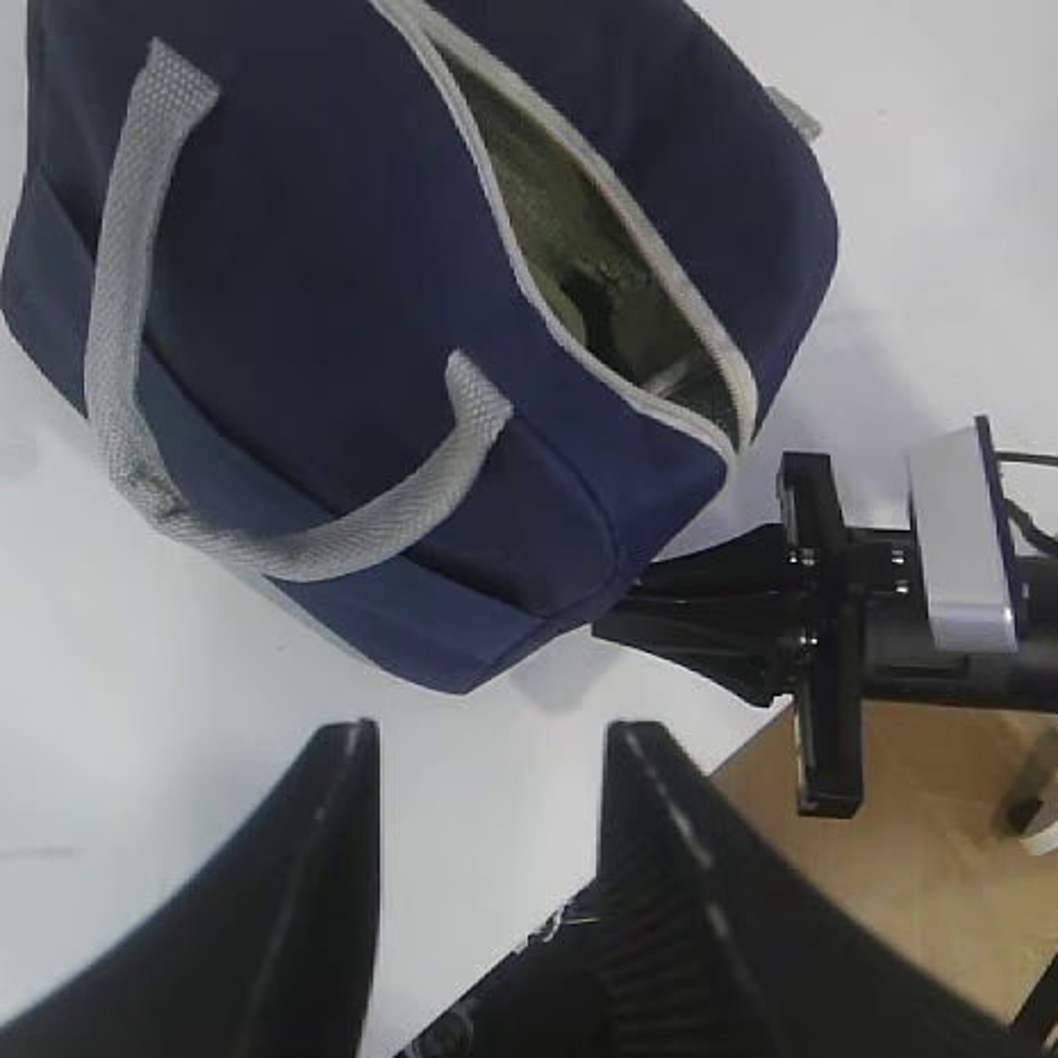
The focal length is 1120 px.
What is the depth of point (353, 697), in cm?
44.6
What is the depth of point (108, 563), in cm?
43.0
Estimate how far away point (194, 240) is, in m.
0.289
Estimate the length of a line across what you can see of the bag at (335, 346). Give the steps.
Physical size ≈ 28.1 cm
Edge pixels: (23, 346), (799, 346)
Apparent size = 799 - 23 = 776 px
